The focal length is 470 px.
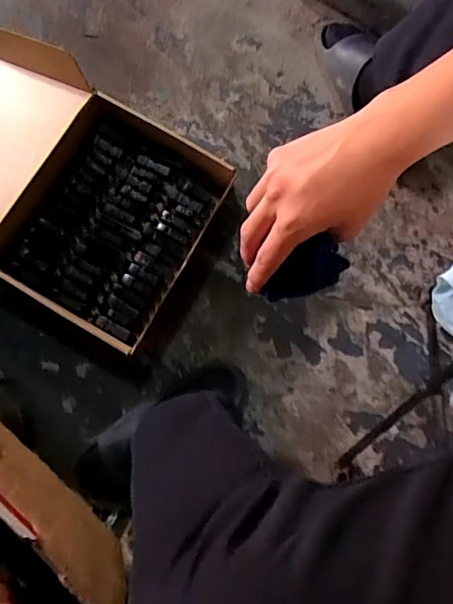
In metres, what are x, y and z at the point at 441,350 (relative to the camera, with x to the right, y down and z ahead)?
(0.348, 0.072, 0.804)

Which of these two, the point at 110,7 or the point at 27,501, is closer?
the point at 27,501

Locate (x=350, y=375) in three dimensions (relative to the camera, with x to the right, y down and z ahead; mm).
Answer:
(197, 111, 794)

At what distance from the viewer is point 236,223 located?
79.4cm

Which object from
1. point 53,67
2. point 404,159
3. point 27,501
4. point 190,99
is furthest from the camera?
point 190,99

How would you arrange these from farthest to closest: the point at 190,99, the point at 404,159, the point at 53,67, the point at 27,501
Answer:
the point at 190,99
the point at 53,67
the point at 27,501
the point at 404,159

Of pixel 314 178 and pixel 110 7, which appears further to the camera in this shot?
pixel 110 7

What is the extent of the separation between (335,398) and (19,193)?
59.4 centimetres

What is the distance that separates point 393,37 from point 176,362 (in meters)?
0.60

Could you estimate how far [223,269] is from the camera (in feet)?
2.61

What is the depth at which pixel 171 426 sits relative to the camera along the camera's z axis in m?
0.59

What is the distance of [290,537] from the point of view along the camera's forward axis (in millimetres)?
296

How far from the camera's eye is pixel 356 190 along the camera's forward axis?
1.067ft

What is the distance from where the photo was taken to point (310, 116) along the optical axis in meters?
0.82

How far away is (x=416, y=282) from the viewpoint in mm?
800

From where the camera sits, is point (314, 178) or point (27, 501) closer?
point (314, 178)

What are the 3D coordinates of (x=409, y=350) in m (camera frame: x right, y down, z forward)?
(0.293, 0.071, 0.794)

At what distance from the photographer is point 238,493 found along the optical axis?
0.33 m

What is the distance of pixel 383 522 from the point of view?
12.72 inches

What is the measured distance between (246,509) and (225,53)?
2.509ft

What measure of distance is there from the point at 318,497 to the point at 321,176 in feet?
0.70

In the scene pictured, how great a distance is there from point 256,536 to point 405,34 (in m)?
0.64

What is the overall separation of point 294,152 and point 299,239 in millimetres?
65
